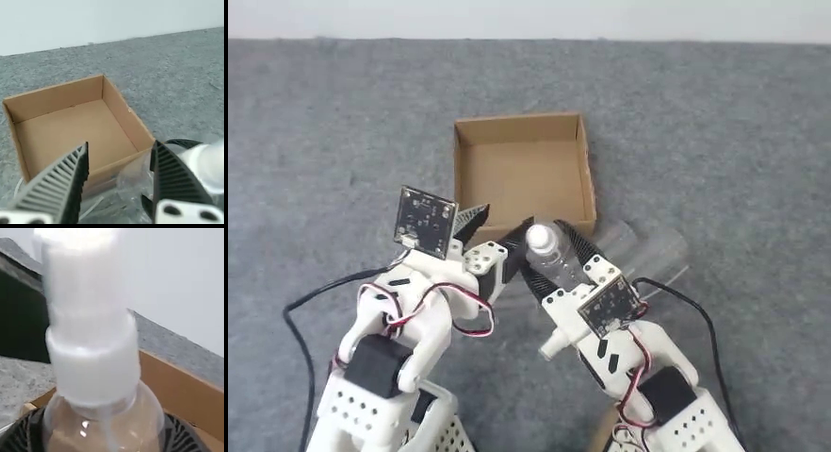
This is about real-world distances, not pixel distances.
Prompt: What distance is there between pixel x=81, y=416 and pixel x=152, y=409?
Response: That's roughly 24 millimeters.

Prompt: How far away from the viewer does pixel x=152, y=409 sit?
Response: Around 112 millimeters.

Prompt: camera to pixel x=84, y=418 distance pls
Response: It's about 106 millimeters away.

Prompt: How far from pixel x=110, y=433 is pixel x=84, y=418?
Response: Just about 10 millimeters.

